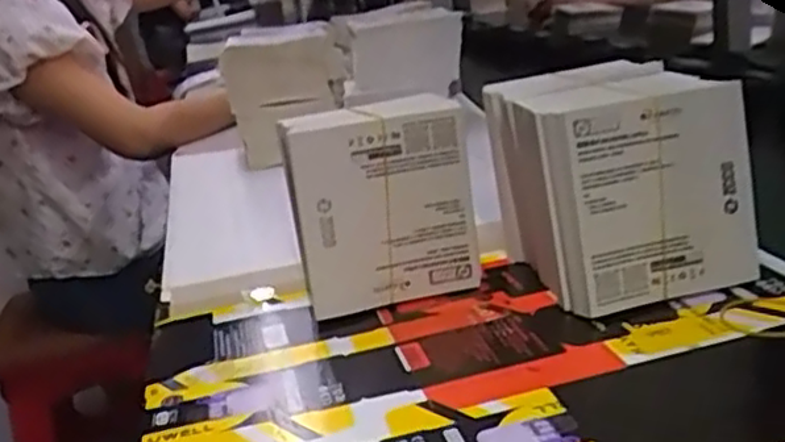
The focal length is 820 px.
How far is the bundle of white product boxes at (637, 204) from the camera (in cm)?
55.0
